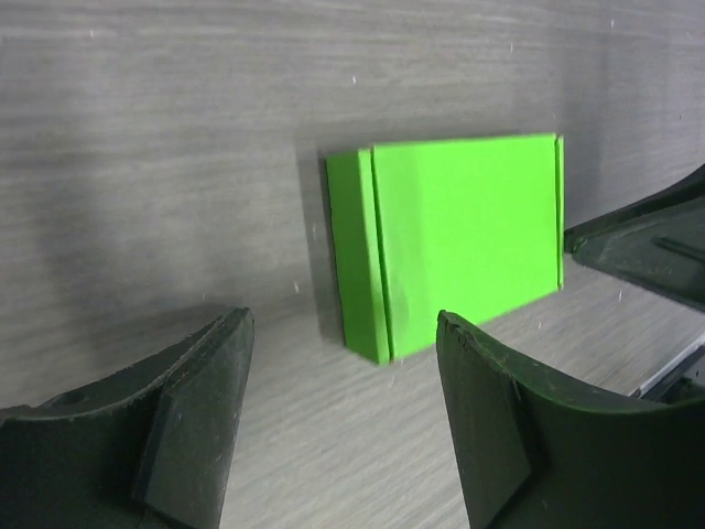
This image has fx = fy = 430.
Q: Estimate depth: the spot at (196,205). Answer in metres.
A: 0.142 m.
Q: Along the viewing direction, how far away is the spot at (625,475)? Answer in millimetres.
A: 54 mm.
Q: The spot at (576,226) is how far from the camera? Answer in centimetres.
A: 25.7 cm.
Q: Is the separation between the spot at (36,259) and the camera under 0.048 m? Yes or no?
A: No.
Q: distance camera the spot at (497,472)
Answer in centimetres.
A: 9.0 cm.
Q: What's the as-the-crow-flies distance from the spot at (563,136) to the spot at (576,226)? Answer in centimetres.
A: 5.7 cm.
